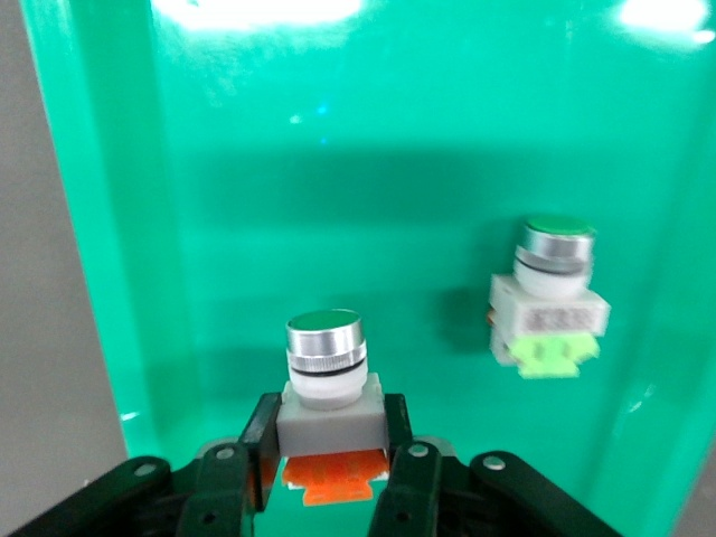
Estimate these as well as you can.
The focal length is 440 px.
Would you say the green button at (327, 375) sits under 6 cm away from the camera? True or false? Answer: False.
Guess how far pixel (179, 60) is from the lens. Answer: 15.2 cm.
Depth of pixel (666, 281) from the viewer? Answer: 19.6 cm.
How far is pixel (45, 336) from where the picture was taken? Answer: 19.3 cm.
